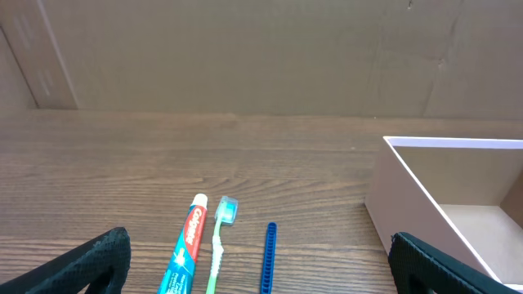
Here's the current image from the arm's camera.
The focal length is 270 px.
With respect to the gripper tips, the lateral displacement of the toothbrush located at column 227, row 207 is 4.3 cm left.
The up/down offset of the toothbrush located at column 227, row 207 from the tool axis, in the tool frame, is 14.1 cm down.
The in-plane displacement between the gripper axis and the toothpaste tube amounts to 7.8 cm left and 14.7 cm down.
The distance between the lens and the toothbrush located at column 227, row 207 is 33.3 cm.
